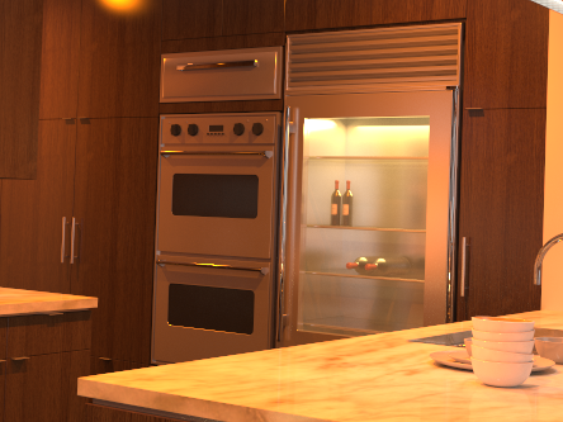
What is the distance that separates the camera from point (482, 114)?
16.0ft

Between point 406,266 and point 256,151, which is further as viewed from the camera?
point 256,151

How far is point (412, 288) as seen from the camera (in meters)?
5.05

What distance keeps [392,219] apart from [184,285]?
1.24 meters

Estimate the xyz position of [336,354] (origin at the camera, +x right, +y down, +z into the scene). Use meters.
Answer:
(0.14, 0.38, 2.99)

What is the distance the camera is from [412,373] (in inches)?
106

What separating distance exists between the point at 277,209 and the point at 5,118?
5.03ft

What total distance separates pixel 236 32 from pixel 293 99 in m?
0.51

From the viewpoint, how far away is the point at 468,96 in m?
4.91

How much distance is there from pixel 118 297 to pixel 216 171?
932 millimetres

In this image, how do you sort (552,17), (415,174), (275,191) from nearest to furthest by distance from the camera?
(552,17), (415,174), (275,191)

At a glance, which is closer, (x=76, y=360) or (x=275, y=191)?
(x=76, y=360)

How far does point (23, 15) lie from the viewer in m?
4.50

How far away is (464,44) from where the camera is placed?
5308mm

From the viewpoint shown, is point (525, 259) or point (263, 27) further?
point (263, 27)

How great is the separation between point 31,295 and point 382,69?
6.27ft

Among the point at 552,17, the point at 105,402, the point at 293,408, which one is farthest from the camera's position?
the point at 552,17

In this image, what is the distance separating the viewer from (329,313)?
5.29 m

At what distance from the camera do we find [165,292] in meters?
5.82

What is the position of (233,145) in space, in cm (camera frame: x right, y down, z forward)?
(-24, -33, 561)

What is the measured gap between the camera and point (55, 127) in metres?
6.31

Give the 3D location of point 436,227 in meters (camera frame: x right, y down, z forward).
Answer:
(0.68, 0.07, 4.96)

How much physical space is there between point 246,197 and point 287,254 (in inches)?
14.7
